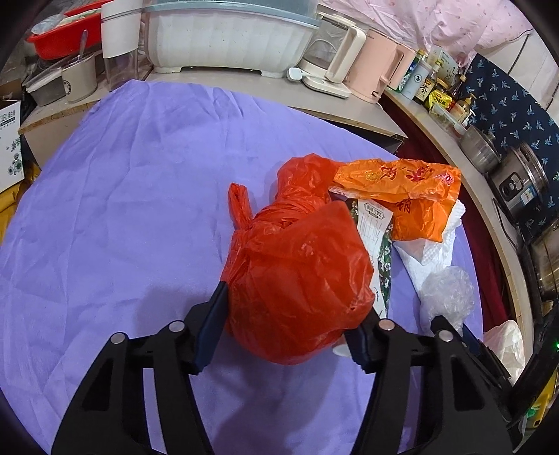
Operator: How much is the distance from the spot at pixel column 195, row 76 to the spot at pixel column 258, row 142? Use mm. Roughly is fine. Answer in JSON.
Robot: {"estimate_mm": 307}
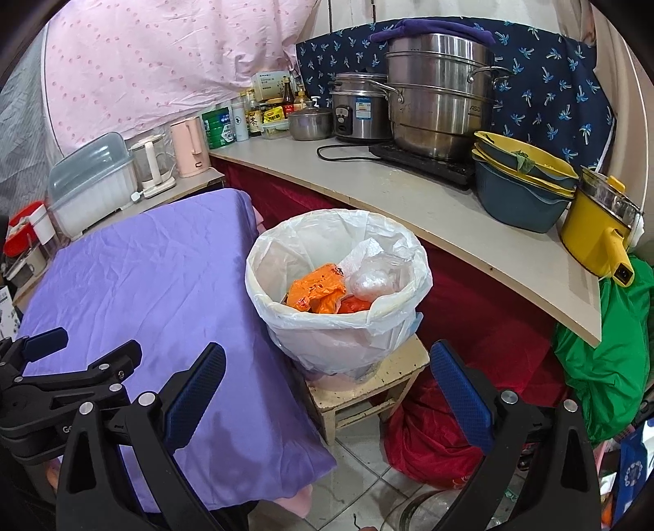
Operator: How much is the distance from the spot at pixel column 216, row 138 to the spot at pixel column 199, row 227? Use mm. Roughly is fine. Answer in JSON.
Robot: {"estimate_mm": 710}
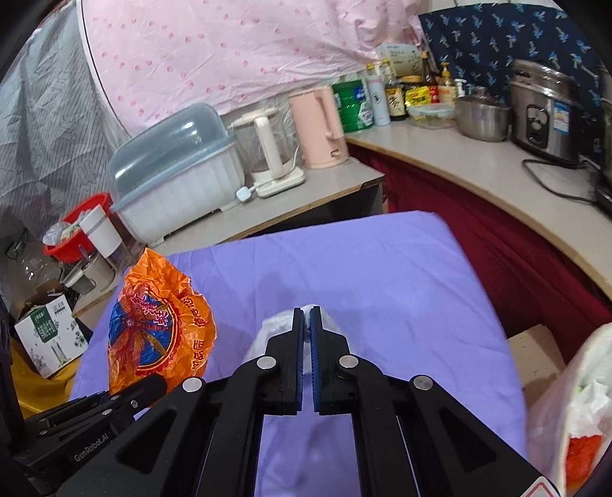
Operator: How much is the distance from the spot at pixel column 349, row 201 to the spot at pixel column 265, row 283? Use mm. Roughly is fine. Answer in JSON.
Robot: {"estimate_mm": 352}
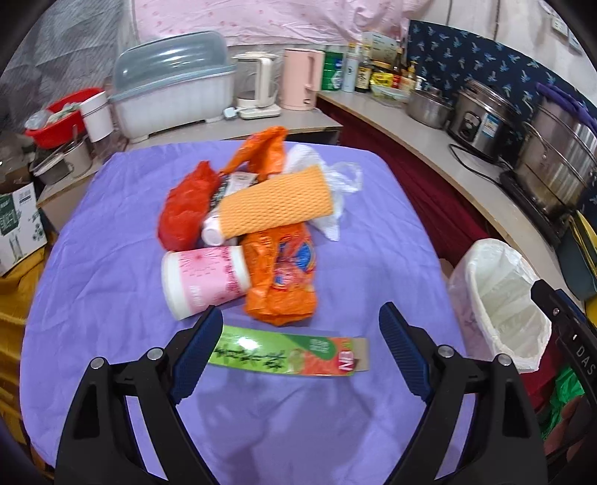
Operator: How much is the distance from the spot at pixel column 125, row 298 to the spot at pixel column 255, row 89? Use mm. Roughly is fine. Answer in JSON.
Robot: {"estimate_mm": 735}
